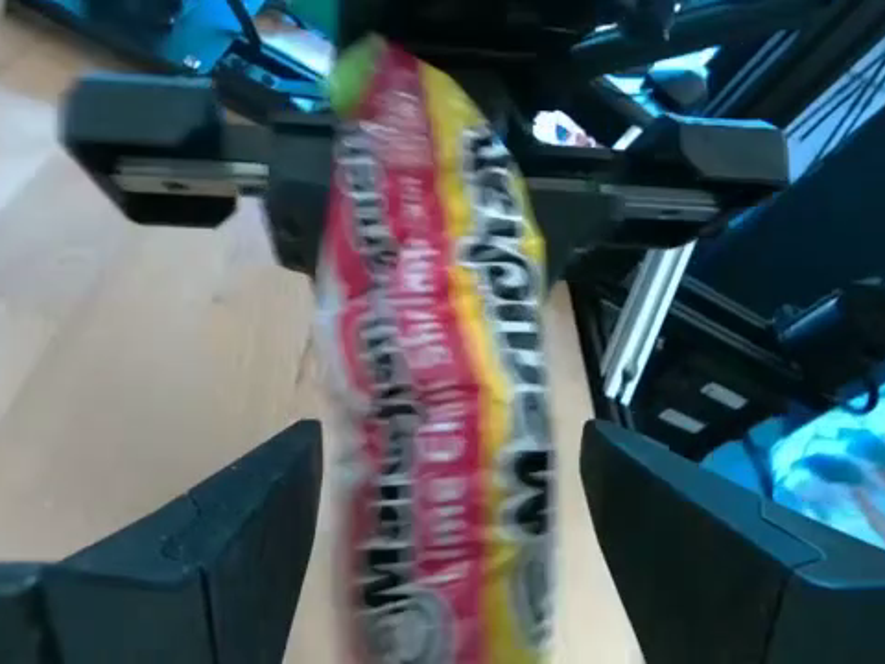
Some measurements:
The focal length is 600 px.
up or down, gripper frame, gripper line to the Maruchan noodle packet, how far
Give it in centimetres. -> Up: 1.6cm.
Tell me the sideways distance I'd have to cover to line up with the Maruchan noodle packet. Give it in centimetres. -> Left: 0.3cm.
